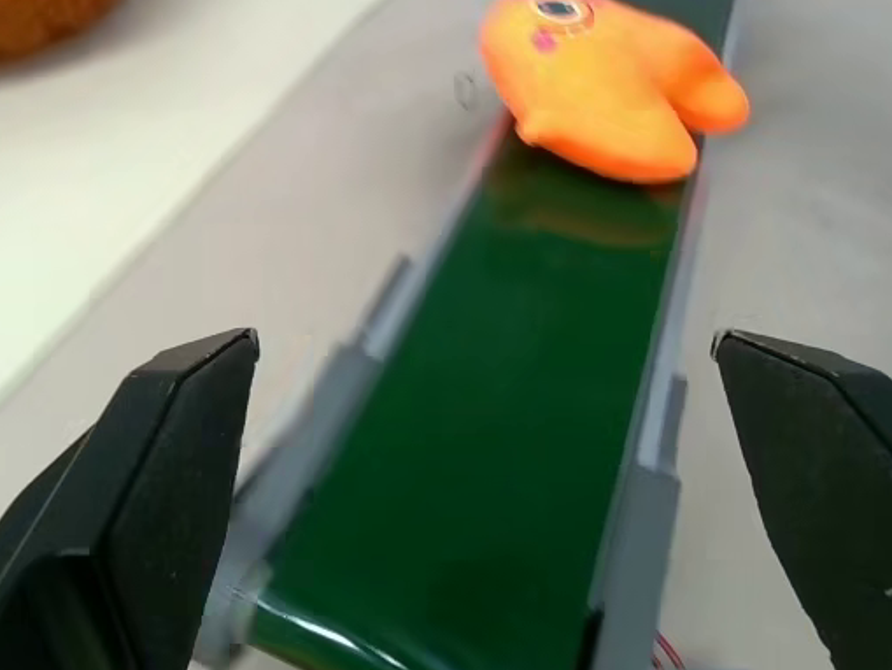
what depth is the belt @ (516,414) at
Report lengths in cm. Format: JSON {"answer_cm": 19.2}
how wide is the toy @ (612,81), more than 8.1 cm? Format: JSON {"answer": true}
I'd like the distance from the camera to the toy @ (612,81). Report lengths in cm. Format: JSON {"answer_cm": 25.6}
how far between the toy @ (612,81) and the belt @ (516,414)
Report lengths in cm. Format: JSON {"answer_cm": 13.8}
